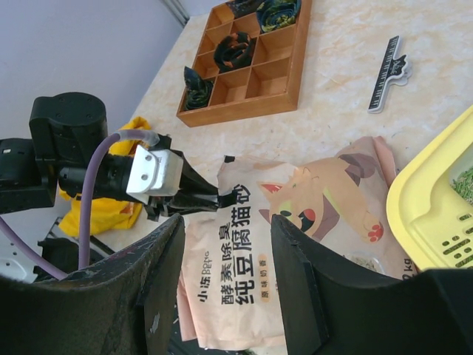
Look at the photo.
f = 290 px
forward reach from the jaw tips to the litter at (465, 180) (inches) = 5.5
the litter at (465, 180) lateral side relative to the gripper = right
